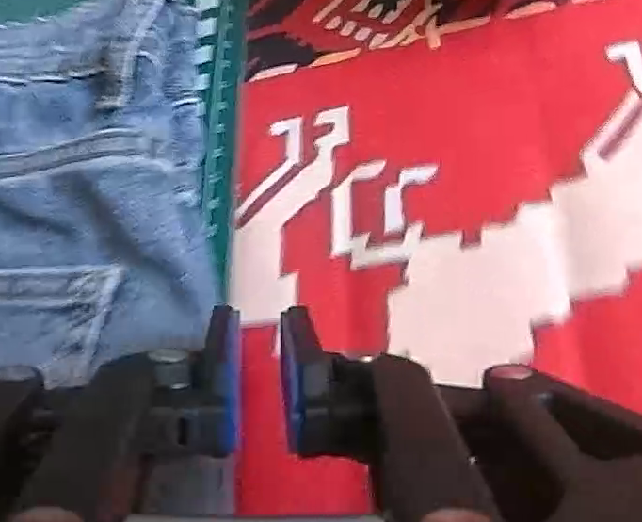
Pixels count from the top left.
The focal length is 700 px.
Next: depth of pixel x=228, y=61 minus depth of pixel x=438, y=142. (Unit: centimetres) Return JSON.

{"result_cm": 4.6}

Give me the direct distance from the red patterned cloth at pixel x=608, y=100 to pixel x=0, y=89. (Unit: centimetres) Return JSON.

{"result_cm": 22.3}

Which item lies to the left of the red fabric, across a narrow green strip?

A piece of denim clothing lies to the left of the red fabric.

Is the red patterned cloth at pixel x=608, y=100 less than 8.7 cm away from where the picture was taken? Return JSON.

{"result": false}

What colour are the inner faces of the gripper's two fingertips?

Blue

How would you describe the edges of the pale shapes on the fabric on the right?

They have blocky, stepped edges, like pixel art.

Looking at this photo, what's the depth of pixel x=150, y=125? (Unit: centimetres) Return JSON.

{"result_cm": 21.9}

